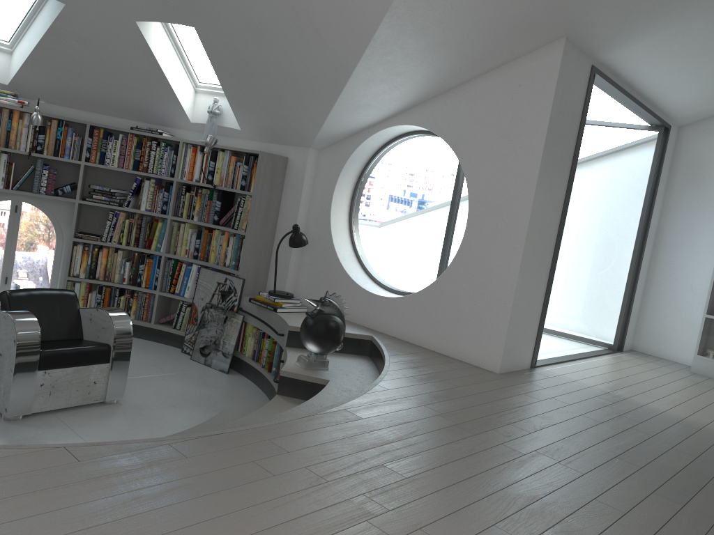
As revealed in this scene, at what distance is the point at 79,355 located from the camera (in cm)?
418

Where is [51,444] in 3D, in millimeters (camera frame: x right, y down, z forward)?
(-1088, 699, 2204)

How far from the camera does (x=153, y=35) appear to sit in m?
5.49

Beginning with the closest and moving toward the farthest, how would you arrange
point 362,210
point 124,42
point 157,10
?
1. point 157,10
2. point 124,42
3. point 362,210

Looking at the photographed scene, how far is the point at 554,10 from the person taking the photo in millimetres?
3983

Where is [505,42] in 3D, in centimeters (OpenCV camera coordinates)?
(104, -144, 432)

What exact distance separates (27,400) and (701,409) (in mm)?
4690

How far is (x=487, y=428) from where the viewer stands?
3249 millimetres

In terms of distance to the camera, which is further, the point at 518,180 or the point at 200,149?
the point at 200,149

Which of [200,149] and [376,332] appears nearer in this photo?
[376,332]

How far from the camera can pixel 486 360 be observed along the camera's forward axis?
15.1 feet

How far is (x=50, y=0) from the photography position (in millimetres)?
5290

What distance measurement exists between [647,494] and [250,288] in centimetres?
399

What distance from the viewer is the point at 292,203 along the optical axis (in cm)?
590

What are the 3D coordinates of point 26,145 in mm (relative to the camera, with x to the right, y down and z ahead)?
(-3120, -981, 5842)

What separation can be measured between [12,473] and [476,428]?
2.14 m

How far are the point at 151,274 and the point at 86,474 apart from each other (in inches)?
172

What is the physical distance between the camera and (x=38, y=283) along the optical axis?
1183 inches

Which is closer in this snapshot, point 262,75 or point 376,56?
point 376,56

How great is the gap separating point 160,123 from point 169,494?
16.7ft

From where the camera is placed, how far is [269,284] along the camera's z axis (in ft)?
19.8

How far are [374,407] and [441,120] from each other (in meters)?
2.63

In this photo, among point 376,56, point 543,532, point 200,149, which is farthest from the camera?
point 200,149
